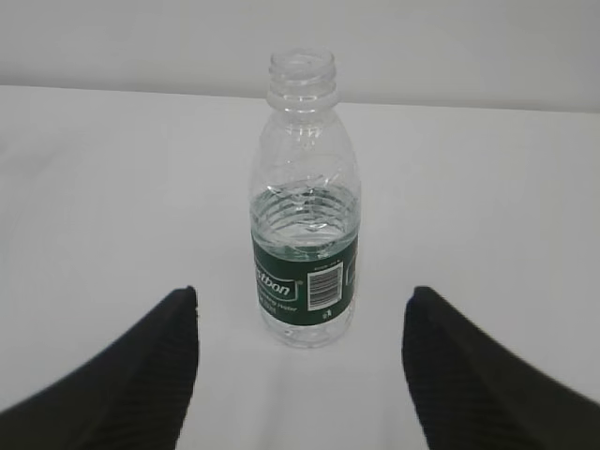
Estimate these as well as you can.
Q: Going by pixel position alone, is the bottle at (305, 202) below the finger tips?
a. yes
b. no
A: b.
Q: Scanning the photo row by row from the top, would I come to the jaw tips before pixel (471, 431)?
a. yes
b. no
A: a.
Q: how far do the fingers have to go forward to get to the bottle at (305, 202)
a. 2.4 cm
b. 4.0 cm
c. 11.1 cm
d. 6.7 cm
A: c.
